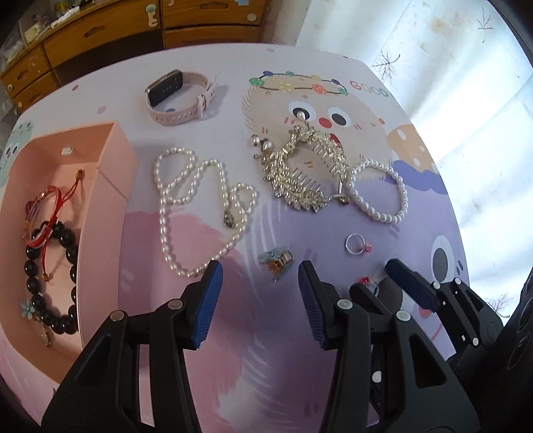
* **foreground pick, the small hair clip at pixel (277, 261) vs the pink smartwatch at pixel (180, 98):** The small hair clip.
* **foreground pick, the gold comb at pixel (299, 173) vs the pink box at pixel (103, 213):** The pink box.
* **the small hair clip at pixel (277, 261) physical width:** 2 cm.
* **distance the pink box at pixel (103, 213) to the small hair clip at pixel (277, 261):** 11 cm.
